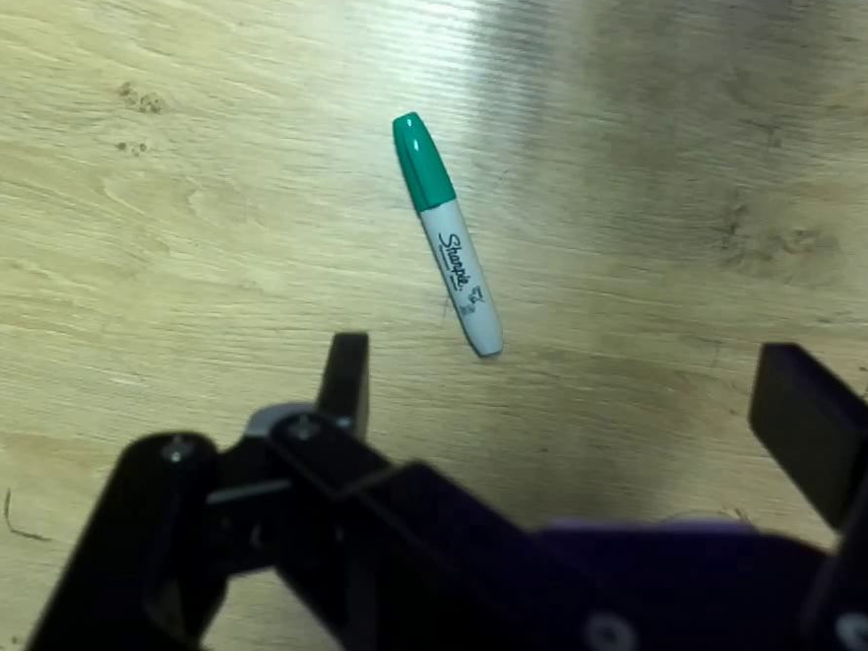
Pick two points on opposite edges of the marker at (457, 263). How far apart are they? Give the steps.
Actual size ≈ 14.1 cm
Endpoints: (403, 114), (491, 357)
Size in the image = √((491 - 403)² + (357 - 114)²) = 258 px
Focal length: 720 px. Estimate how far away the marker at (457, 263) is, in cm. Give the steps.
Distance = focal length · actual size / size in the image = 720 · 14.1 / 258 = 39.3 cm
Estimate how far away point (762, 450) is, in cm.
41.8
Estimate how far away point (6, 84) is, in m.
0.41
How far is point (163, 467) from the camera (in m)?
0.11
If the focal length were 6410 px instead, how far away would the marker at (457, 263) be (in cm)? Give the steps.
Distance = focal length · actual size / size in the image = 6410 · 14.1 / 258 = 350.3 cm
